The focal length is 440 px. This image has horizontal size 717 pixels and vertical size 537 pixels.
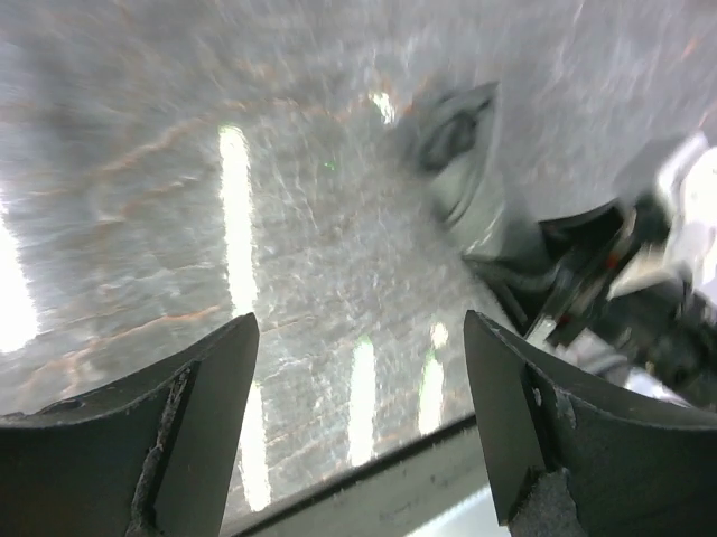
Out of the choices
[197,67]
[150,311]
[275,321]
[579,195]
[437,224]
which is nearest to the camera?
[197,67]

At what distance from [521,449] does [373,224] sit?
216 mm

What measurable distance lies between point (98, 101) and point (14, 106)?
0.03 m

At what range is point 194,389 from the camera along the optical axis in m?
0.09

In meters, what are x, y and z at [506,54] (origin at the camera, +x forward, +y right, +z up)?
(0.310, 0.101, 0.154)

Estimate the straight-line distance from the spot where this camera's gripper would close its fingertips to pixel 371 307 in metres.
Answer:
0.18

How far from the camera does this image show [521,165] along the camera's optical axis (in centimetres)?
36.2

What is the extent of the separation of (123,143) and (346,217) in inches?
5.22

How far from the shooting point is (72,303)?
8.42 inches

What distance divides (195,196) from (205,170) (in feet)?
0.05

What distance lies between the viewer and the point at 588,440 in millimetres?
68

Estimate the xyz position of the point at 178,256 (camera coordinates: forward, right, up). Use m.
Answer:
(0.235, -0.100, 0.007)

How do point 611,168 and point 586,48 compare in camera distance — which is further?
point 611,168

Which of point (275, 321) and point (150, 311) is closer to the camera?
point (150, 311)

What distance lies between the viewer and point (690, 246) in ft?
0.67

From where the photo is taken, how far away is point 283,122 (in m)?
0.24

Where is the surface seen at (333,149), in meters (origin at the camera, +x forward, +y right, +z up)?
(0.263, -0.019, 0.072)

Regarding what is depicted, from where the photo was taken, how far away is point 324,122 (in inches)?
9.97

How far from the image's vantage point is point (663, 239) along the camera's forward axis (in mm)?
208

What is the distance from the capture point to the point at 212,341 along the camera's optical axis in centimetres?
11.6

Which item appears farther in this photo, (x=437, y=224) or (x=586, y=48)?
(x=586, y=48)

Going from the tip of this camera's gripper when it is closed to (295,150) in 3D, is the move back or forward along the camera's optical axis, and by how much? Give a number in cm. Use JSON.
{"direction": "forward", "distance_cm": 10.0}

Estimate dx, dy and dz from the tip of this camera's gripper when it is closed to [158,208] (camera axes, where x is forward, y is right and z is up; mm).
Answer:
(71, -102, 50)

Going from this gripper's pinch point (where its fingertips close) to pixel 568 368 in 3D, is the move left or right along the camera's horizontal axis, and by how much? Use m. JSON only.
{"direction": "right", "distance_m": 0.046}

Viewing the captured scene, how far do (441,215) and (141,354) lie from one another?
0.726 ft

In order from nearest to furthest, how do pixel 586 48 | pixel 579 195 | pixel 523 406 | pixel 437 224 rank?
pixel 523 406 < pixel 437 224 < pixel 586 48 < pixel 579 195

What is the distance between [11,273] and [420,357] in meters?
0.29
